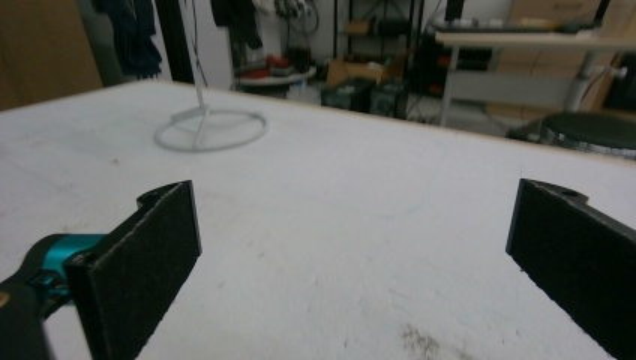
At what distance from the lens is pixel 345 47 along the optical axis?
10.836 ft

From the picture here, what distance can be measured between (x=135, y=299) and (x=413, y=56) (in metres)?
2.955

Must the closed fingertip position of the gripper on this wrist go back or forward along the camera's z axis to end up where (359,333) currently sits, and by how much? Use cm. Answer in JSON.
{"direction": "forward", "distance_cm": 5.4}

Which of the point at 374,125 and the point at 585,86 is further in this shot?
the point at 585,86

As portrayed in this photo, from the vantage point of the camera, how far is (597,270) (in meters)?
0.068

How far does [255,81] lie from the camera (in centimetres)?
288.9

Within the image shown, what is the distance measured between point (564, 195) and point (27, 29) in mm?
2184

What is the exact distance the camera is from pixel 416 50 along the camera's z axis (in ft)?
8.738

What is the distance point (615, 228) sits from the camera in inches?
2.57

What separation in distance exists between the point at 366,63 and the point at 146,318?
9.262ft

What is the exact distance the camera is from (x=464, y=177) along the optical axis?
30.2 cm

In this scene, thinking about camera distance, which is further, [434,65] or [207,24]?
[434,65]

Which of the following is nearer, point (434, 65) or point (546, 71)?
point (546, 71)

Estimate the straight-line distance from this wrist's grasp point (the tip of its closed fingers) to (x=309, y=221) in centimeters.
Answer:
13.9

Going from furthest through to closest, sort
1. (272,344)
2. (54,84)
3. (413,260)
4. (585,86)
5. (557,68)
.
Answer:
1. (557,68)
2. (54,84)
3. (585,86)
4. (413,260)
5. (272,344)

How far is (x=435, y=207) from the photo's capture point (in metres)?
0.261

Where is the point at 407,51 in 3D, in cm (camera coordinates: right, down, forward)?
(73.3, -105.0, 267.5)

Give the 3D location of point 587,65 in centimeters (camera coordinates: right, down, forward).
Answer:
(121.5, -51.5, 146.1)

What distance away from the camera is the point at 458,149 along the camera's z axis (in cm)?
35.6

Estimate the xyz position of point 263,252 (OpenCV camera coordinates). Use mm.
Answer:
(-37, 49, 218)

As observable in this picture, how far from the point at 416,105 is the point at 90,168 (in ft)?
8.492

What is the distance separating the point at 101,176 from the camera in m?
0.311

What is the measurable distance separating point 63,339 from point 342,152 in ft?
0.879

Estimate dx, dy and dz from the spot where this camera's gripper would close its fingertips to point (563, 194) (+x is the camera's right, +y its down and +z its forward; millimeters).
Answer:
(51, -3, -34)

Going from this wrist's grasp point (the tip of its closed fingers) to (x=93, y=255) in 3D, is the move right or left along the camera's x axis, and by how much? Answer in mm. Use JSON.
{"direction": "left", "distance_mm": 47}

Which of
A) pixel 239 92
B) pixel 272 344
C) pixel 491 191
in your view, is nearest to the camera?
pixel 272 344

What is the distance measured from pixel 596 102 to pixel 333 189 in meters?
2.445
